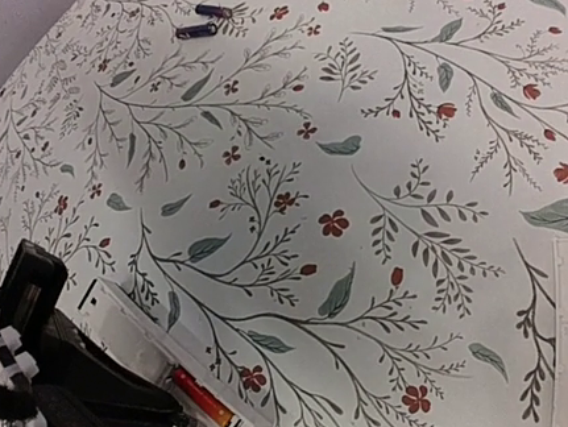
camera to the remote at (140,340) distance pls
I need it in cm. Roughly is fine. 25 cm
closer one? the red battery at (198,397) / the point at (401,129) The red battery at (198,397)
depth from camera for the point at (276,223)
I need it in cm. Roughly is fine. 26 cm
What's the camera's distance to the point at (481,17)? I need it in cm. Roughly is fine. 26 cm
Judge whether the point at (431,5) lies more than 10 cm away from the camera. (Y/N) Y
